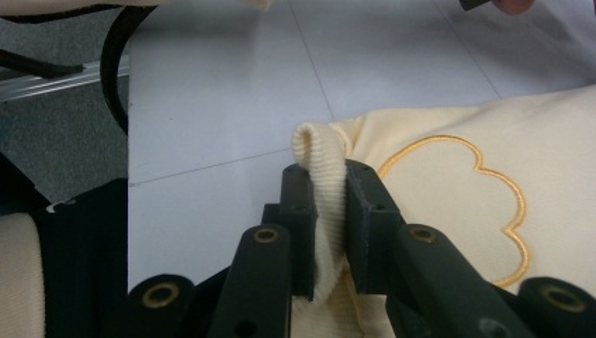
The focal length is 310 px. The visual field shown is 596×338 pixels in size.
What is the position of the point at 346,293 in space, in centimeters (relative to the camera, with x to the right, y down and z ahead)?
(1.5, 3.8, 9.3)

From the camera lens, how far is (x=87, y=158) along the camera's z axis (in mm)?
921

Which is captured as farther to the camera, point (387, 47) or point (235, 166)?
point (387, 47)

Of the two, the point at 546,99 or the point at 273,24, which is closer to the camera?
the point at 546,99

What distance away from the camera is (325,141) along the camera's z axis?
9.6 centimetres

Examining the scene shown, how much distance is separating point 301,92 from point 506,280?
126mm

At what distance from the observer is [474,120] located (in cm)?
14.9

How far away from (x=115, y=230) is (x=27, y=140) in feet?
3.36

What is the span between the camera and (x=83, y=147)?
0.94 meters

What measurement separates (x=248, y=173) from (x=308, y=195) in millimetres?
71

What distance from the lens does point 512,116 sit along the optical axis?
0.506 feet

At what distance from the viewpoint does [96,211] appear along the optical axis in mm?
242

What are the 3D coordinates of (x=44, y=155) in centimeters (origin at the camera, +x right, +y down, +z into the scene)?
(-77.5, -3.9, 92.8)

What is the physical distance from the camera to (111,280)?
201 mm

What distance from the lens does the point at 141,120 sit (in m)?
0.17

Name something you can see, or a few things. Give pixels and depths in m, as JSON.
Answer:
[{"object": "ribbed cuff", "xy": [319, 151], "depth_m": 0.095}]

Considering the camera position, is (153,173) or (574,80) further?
(574,80)

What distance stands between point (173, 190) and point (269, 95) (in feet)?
0.24
